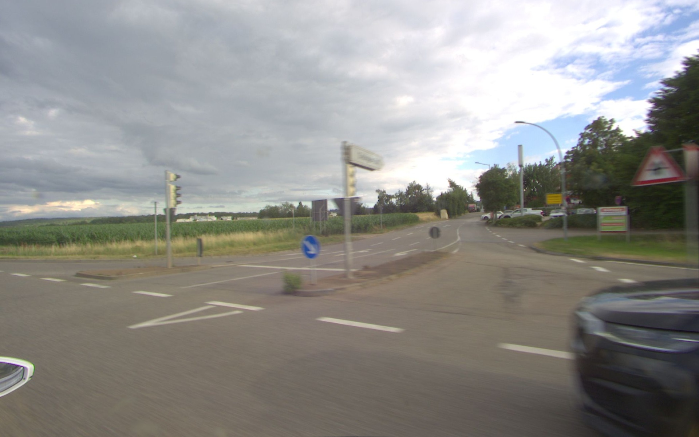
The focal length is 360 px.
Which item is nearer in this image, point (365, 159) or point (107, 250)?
point (365, 159)

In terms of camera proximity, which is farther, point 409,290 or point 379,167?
point 379,167

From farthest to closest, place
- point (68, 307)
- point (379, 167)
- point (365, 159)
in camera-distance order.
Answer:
point (379, 167), point (365, 159), point (68, 307)

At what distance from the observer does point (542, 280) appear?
10.4 m

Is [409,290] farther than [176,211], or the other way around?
[176,211]

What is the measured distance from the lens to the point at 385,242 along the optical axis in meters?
29.9

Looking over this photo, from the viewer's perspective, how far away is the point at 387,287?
30.8 feet

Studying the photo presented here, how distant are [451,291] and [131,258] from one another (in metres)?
18.0

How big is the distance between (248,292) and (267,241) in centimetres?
1989

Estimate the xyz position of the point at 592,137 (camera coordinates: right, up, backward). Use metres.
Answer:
(25.22, 8.74, -37.12)

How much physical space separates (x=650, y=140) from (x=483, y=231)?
19.1m

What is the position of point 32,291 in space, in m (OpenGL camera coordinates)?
(-8.34, -1.67, -9.40)

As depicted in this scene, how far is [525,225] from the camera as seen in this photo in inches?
1656

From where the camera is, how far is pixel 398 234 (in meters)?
40.2

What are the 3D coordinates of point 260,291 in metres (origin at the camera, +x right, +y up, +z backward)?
(-2.30, -1.63, -9.15)

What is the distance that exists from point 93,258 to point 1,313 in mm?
14357

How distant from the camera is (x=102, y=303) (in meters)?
7.77

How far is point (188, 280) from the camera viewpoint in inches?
448

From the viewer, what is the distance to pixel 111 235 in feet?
116

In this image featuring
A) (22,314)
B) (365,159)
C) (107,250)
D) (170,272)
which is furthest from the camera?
(107,250)

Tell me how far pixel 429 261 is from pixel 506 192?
38063 millimetres

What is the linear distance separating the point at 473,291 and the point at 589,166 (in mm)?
35971

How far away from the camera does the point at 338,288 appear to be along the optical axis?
28.4ft
